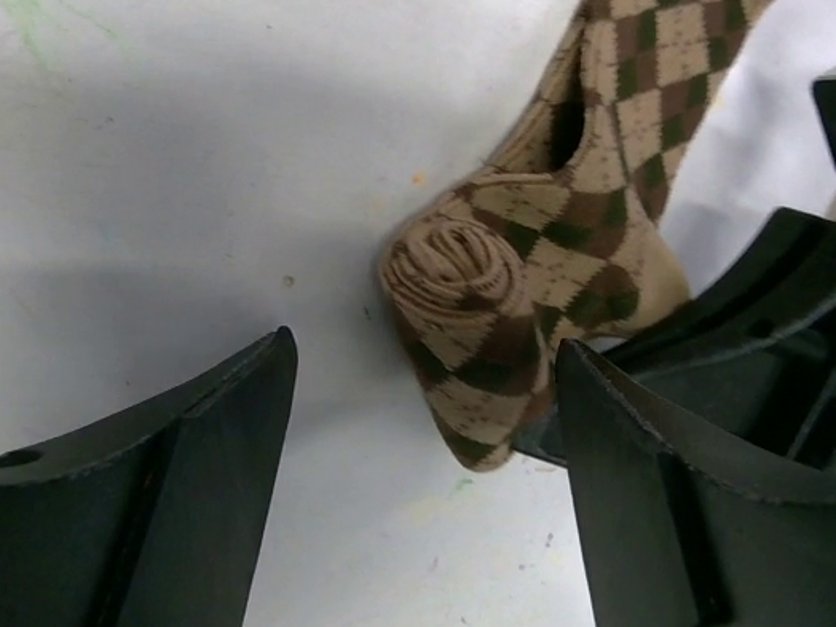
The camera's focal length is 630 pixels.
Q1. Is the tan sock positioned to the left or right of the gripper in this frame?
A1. Right

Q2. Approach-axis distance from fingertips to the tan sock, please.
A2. 0.045 m

